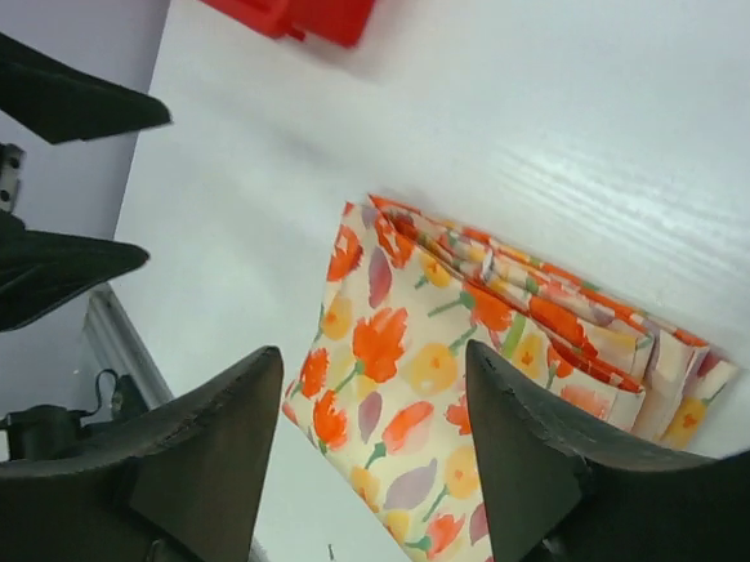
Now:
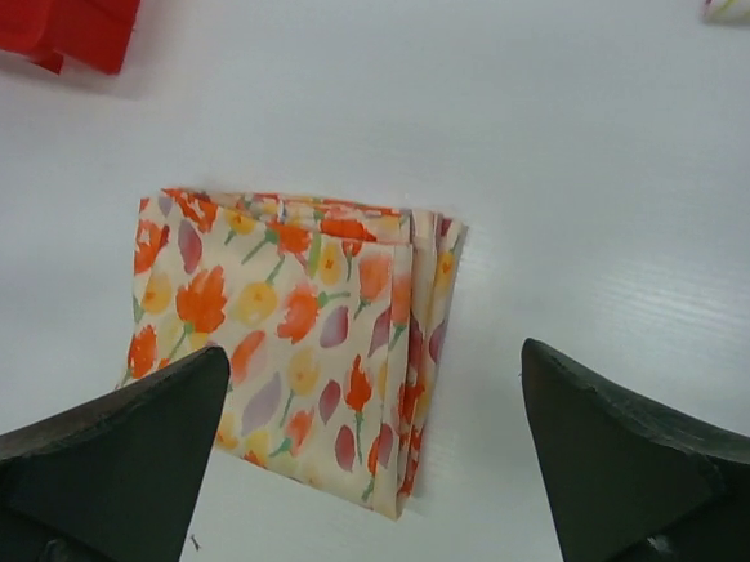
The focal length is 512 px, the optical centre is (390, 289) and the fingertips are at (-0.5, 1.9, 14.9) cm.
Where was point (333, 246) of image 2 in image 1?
[536, 340]
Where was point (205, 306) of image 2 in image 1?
[380, 350]
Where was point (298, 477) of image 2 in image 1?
out of view
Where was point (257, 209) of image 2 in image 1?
[461, 252]
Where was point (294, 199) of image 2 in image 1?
[507, 251]
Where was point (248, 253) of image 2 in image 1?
[437, 307]
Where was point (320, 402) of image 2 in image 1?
[472, 516]
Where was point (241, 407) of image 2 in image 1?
[390, 479]
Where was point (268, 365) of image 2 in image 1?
[428, 446]
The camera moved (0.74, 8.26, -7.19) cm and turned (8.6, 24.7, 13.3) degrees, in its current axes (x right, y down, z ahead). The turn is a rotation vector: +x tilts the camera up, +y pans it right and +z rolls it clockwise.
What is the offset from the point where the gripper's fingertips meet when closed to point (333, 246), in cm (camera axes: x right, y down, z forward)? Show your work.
Same point in image 1: (536, 340)
Lens distortion: small
Corrected for the turn = (536, 340) rotated by (-8.6, -24.7, -13.3) degrees = (330, 408)
Parallax in y = 408 − 246 = 162 px
Pixels from centre = 408 − 289 = 119 px
Depth = (focal length × move down − pixels from centre × move ahead) / parallax = (512 × 8.26 − 119 × (-7.19)) / 162 = (4229.12 − (-855.61)) / 162 = 5084.73 / 162 = 31.4 cm
Right of the camera = (x − centre x) × depth / focal length = (333 − 390) × 31.4 / 512 = -3.5 cm
Down from the camera = (y − centre y) × depth / focal length = (246 − 289) × 31.4 / 512 = -2.6 cm
Offset = (right, down, depth) − fingertips = (-3.5, -2.6, 31.4) − (-0.5, 1.9, 14.9) = (-3.0, -4.5, 16.5) cm
Between the fingers? no
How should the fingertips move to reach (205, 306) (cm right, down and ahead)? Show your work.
Same point in image 1: (380, 350)
Lens distortion: small
Corrected for the turn = (380, 350) rotated by (-8.6, -24.7, -13.3) degrees = (167, 470)
Parallax in y = 470 − 306 = 164 px
Pixels from centre = 470 − 289 = 181 px
Depth = (focal length × move down − pixels from centre × move ahead) / parallax = (512 × 8.26 − 181 × (-7.19)) / 164 = (4229.12 − (-1301.39)) / 164 = 5530.51 / 164 = 33.7 cm
Right of the camera = (x − centre x) × depth / focal length = (205 − 390) × 33.7 / 512 = -12.2 cm
Down from the camera = (y − centre y) × depth / focal length = (306 − 289) × 33.7 / 512 = 1.1 cm
Offset = (right, down, depth) − fingertips = (-12.2, 1.1, 33.7) − (-0.5, 1.9, 14.9) = (-11.7, -0.8, 18.8) cm
Between the fingers? no
